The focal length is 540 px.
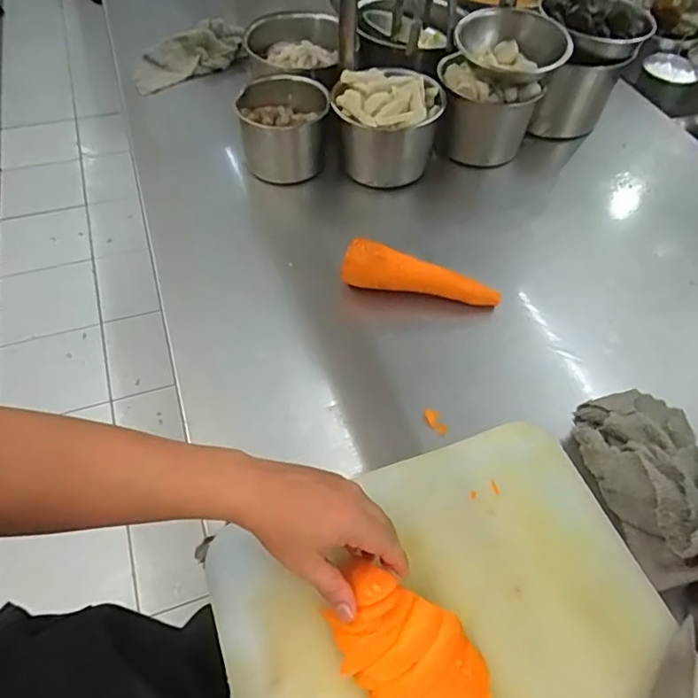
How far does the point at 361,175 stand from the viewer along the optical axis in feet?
2.503

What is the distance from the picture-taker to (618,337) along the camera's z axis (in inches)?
25.39

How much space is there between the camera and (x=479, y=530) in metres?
0.467

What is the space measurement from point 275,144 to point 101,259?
1241mm

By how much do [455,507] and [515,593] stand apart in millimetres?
82

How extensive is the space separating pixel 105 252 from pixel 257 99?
1.217 meters

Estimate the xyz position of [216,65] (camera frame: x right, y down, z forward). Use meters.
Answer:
(-0.237, -0.508, 0.957)

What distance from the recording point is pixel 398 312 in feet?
2.116

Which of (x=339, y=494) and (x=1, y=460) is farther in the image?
(x=339, y=494)

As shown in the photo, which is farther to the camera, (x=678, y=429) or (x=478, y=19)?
(x=478, y=19)

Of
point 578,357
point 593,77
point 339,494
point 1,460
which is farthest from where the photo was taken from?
point 593,77

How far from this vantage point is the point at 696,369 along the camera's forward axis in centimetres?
61.9

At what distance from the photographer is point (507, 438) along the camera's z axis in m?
0.513

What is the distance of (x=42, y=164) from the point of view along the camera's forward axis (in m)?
2.029

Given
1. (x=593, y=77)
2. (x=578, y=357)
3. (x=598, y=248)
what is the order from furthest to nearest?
(x=593, y=77), (x=598, y=248), (x=578, y=357)

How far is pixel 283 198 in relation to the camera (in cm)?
77.7

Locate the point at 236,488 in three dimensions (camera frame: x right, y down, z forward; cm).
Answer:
(-7.8, 9.7, 37.3)

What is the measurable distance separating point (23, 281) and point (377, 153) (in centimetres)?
145.9

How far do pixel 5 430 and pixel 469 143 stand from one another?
27.57 inches

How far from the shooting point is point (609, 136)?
86.6 centimetres

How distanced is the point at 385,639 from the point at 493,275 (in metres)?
0.478

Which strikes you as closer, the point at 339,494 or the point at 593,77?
the point at 339,494

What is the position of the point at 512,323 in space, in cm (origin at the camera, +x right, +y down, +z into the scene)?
(19.2, -3.0, 63.0)
